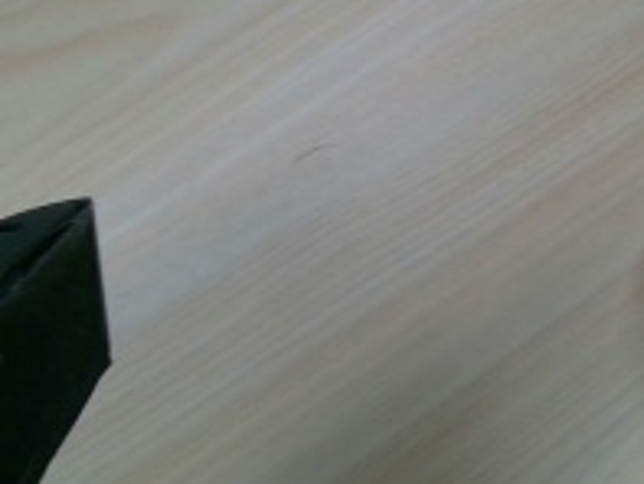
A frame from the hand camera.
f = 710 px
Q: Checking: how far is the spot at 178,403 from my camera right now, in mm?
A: ~173 mm
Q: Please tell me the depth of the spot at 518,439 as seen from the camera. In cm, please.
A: ~16.6 cm
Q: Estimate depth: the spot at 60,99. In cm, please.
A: ~20.1 cm
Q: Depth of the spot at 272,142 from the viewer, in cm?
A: ~19.3 cm
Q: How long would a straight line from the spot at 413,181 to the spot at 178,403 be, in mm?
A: ~80 mm
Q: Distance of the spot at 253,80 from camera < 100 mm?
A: no
